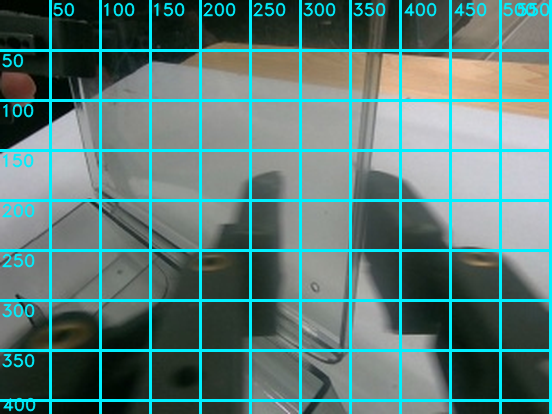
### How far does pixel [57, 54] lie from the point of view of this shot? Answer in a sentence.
The range from the camera to pixel [57, 54] is 16.5 cm.

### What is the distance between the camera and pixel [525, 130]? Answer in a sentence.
Pixel [525, 130] sits 21.3 cm from the camera.

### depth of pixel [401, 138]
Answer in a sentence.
The z-distance from the camera to pixel [401, 138] is 24.4 cm.

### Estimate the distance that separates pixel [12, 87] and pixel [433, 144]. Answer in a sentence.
Between pixel [12, 87] and pixel [433, 144], the distance is 23.3 cm.

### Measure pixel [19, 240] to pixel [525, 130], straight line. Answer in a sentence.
A string stretched from pixel [19, 240] to pixel [525, 130] would measure 36.4 cm.

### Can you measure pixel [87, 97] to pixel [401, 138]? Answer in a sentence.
A straight line from pixel [87, 97] to pixel [401, 138] would be 18.9 cm long.

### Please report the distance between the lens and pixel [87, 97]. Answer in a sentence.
Looking through the camera, pixel [87, 97] is about 20.7 cm away.

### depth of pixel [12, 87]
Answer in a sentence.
The depth of pixel [12, 87] is 19.2 cm.

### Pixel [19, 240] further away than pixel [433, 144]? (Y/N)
Y.

